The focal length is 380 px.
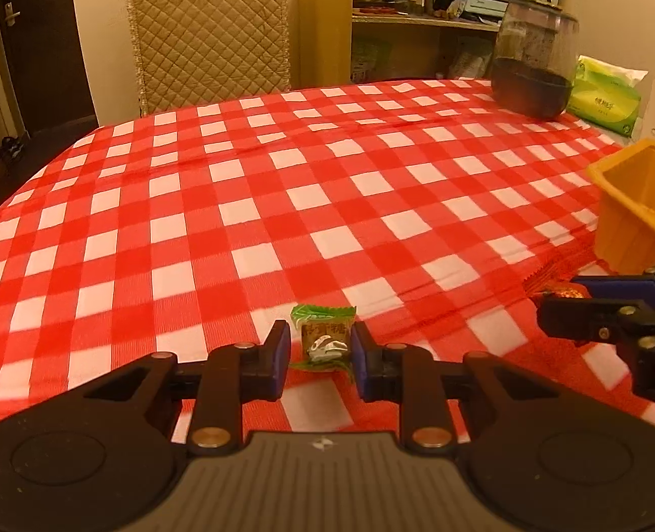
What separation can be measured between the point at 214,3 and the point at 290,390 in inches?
38.41

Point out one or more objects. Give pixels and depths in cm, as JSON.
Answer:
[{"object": "red-and-white checked tablecloth", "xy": [231, 201], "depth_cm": 28.0}, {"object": "green-wrapped candy", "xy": [324, 343], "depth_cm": 14.5}]

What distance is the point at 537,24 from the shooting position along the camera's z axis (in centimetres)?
35.8

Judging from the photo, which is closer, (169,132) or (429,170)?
(429,170)

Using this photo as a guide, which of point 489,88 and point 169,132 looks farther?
point 489,88

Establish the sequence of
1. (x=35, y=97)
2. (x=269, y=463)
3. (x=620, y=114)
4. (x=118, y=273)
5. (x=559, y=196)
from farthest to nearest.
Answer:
(x=35, y=97) → (x=620, y=114) → (x=559, y=196) → (x=118, y=273) → (x=269, y=463)

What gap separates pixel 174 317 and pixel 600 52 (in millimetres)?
1433

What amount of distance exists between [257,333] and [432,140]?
271 mm

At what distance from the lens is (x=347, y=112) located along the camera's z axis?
413 mm

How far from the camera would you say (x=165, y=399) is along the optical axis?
0.268ft

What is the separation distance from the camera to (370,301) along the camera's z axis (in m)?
0.21

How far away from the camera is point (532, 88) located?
40.8 centimetres

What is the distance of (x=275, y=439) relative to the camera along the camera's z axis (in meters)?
0.06

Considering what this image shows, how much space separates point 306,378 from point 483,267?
13.5 centimetres

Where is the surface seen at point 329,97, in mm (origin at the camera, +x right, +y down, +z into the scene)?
(2, -213, 446)

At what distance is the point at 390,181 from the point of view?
303 mm

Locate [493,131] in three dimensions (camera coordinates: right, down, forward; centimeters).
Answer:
(19.3, -15.3, 38.7)

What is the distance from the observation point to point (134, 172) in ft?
1.02
